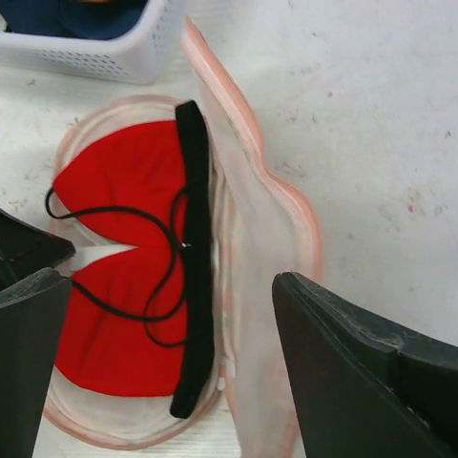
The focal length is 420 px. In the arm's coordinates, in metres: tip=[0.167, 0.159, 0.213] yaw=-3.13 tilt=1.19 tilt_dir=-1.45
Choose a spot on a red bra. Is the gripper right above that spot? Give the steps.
Red bra: at (135, 345)
Where the gripper would land: (240, 323)
Offset right in the image ≈ -0.085 m
Offset up in the image ≈ -0.017 m
Image right, in the arm's axes = (cos(yaw), sin(yaw)) = (cos(-3.13), sin(-3.13)) = (-1.000, -0.012)
Image up, in the arm's axes = (-sin(yaw), cos(yaw)) = (0.012, -1.000)
Move = offset right · image right + offset up · image up = -0.085 · (-1.000, -0.012) + (-0.017) · (0.012, -1.000) = (0.085, 0.018) m
Goal = tip + move = (0.167, 0.159) + (0.085, 0.018) = (0.252, 0.177) m
Length of the move = √(0.085² + 0.018²) = 0.087 m
Lined up (within 0.02 m)? 0.087 ≥ 0.02, so no
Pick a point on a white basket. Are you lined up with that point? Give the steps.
White basket: at (127, 57)
Where the gripper would land: (240, 323)
Offset right in the image ≈ -0.082 m
Offset up in the image ≈ 0.230 m
Image right, in the arm's axes = (cos(yaw), sin(yaw)) = (cos(-3.13), sin(-3.13)) = (-1.000, -0.012)
Image up, in the arm's axes = (-sin(yaw), cos(yaw)) = (0.012, -1.000)
Move = offset right · image right + offset up · image up = -0.082 · (-1.000, -0.012) + 0.230 · (0.012, -1.000) = (0.085, -0.229) m
Goal = tip + move = (0.167, 0.159) + (0.085, -0.229) = (0.252, -0.070) m
Length of the move = √(0.085² + (-0.229)²) = 0.244 m
Lined up (within 0.02 m)? 0.244 ≥ 0.02, so no
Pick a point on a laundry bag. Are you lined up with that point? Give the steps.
Laundry bag: at (113, 403)
Where the gripper would land: (240, 323)
Offset right in the image ≈ -0.104 m
Offset up in the image ≈ -0.062 m
Image right, in the arm's axes = (cos(yaw), sin(yaw)) = (cos(-3.13), sin(-3.13)) = (-1.000, -0.012)
Image up, in the arm's axes = (-sin(yaw), cos(yaw)) = (0.012, -1.000)
Move = offset right · image right + offset up · image up = -0.104 · (-1.000, -0.012) + (-0.062) · (0.012, -1.000) = (0.103, 0.063) m
Goal = tip + move = (0.167, 0.159) + (0.103, 0.063) = (0.270, 0.222) m
Length of the move = √(0.103² + 0.063²) = 0.121 m
Lined up (within 0.02 m)? 0.121 ≥ 0.02, so no
